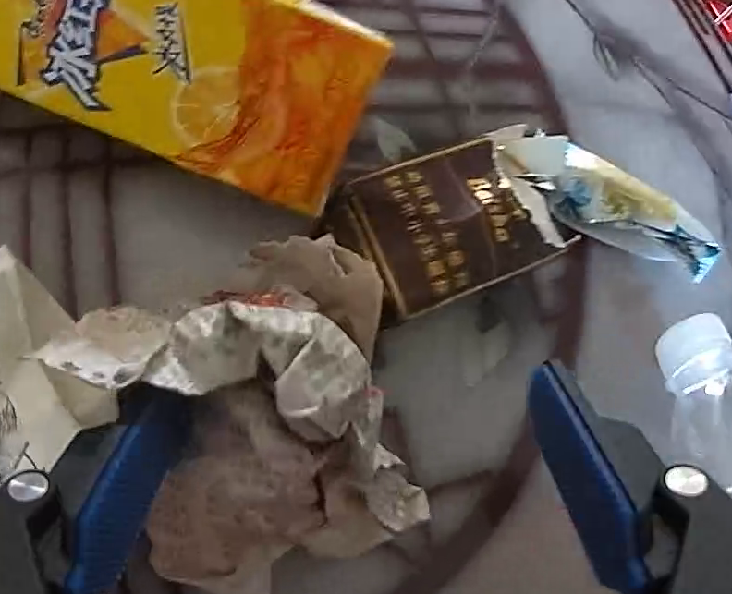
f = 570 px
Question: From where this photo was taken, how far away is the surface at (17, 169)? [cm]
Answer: 16.1

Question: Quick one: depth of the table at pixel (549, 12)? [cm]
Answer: 27.4

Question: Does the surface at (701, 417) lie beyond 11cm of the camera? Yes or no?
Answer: yes

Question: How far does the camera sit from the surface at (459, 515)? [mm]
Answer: 175

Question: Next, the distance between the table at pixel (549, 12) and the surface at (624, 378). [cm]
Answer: 19.9

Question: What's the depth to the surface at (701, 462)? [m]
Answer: 0.213

